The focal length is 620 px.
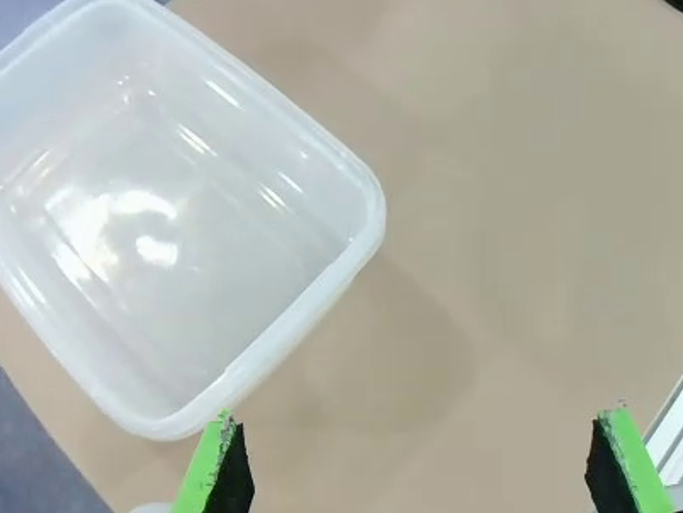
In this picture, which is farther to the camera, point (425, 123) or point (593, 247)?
point (425, 123)

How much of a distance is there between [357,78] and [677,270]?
0.33 m

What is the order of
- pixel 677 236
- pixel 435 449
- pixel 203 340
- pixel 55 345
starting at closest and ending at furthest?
pixel 55 345 < pixel 435 449 < pixel 203 340 < pixel 677 236

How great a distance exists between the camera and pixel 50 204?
19.39 inches

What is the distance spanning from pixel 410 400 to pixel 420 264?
10.6 centimetres

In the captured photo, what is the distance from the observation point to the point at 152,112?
52.8 cm

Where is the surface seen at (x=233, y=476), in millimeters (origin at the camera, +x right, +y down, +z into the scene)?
(-25, 49, 131)

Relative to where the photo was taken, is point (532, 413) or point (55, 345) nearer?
point (55, 345)

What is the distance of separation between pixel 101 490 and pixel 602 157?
49.6 centimetres

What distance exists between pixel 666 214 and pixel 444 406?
264 millimetres

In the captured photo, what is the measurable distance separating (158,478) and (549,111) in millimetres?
450

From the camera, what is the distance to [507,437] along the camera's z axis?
16.41 inches

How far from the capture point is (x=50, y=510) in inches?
48.39

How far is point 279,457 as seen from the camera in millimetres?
414

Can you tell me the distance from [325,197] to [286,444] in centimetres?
17.5

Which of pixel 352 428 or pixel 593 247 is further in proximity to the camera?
pixel 593 247

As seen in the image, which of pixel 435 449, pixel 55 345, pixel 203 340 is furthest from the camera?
pixel 203 340

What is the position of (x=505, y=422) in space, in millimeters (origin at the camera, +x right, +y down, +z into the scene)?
(116, 120, 421)

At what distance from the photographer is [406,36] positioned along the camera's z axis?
0.57 meters

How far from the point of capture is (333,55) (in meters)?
0.56

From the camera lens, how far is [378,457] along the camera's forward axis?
0.41 metres

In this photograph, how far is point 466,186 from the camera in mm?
498

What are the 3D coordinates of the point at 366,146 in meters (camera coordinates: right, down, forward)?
(0.020, -0.092, 0.514)
